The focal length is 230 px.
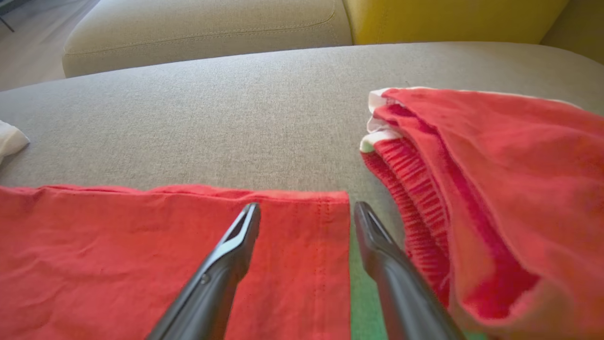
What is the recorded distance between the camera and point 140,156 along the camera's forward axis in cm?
17.9

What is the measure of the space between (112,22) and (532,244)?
0.654 metres

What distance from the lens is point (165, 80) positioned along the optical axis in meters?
0.240

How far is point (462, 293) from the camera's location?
0.073 meters

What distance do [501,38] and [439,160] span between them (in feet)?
1.460

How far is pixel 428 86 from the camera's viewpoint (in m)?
0.192

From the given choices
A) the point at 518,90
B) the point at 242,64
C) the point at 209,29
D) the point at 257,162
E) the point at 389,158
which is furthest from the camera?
the point at 209,29

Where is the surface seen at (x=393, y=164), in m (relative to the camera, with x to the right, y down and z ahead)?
(0.043, -0.012, 0.110)

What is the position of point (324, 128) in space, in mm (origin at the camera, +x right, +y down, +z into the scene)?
(17, -45, 174)

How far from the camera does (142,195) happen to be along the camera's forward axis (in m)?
0.145

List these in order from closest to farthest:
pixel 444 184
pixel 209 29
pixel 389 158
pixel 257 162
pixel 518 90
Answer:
pixel 444 184 → pixel 389 158 → pixel 257 162 → pixel 518 90 → pixel 209 29

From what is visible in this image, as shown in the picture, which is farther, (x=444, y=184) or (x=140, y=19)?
(x=140, y=19)

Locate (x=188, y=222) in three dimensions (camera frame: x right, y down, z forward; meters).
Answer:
(-0.067, 0.020, 0.135)

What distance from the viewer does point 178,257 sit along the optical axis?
12.6cm

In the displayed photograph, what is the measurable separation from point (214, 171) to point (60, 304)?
107mm

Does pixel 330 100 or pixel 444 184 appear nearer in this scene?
pixel 444 184

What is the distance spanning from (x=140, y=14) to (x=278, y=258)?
55.6 centimetres

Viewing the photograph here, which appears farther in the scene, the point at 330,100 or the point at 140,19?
the point at 140,19

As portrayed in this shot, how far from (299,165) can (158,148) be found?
0.115 metres

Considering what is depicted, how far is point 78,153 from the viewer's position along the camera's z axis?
190mm

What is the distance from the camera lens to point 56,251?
0.422 feet

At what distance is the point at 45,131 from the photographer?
0.701ft

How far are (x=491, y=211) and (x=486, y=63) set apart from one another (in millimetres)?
213
